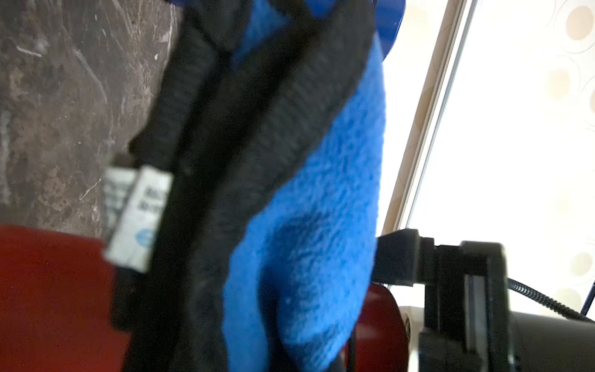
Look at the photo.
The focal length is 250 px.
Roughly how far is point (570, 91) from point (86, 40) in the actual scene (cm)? 81 cm.
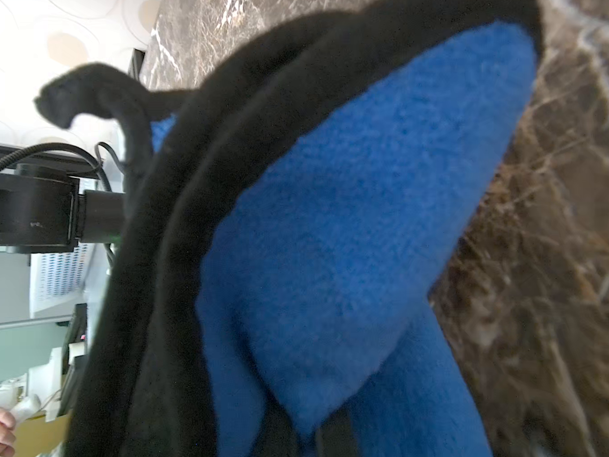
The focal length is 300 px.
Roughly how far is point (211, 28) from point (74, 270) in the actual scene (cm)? 68 cm.
